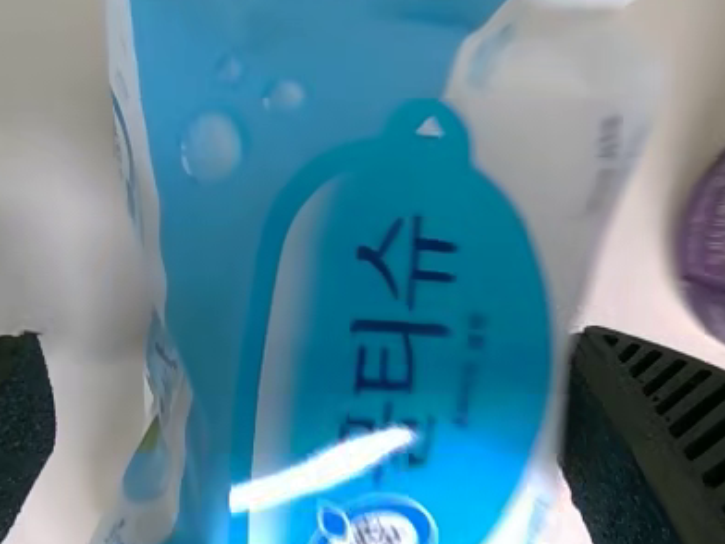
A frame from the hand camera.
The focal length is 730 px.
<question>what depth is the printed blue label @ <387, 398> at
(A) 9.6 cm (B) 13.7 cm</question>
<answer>(A) 9.6 cm</answer>
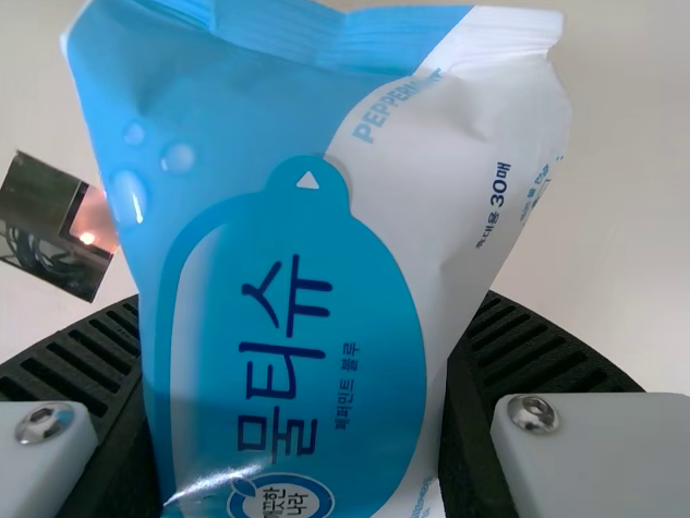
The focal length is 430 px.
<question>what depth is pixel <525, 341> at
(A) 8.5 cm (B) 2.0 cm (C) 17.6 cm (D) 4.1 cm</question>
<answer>(A) 8.5 cm</answer>
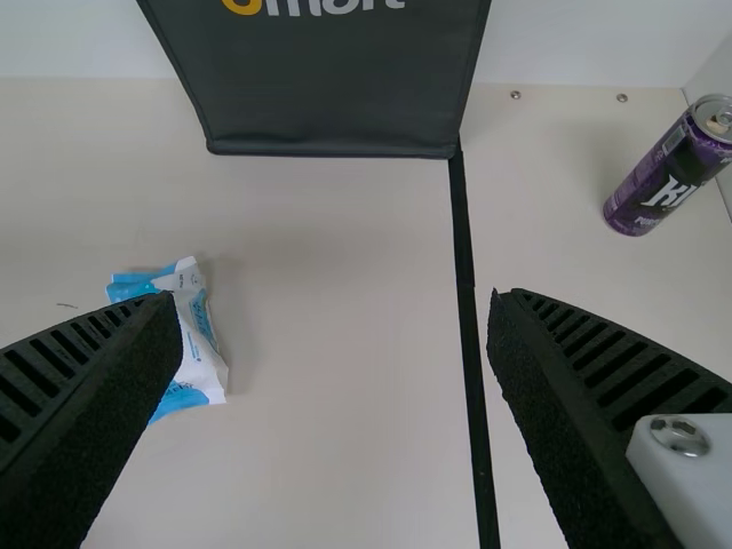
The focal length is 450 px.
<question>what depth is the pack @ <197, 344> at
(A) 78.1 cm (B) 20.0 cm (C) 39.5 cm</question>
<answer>(C) 39.5 cm</answer>
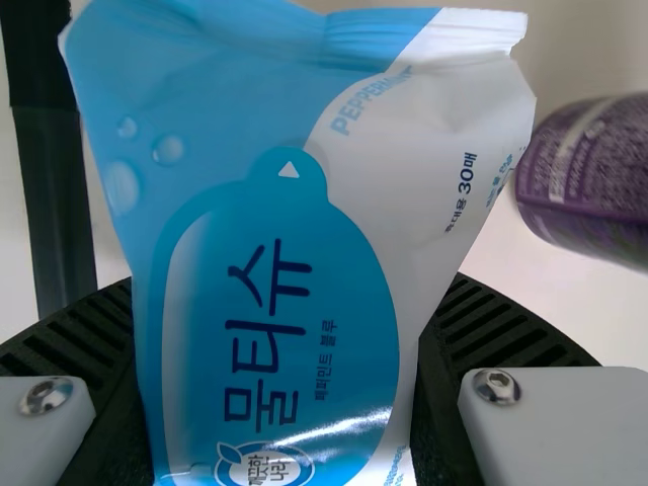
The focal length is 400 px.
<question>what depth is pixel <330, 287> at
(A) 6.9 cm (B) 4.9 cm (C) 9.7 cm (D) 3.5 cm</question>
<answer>(A) 6.9 cm</answer>
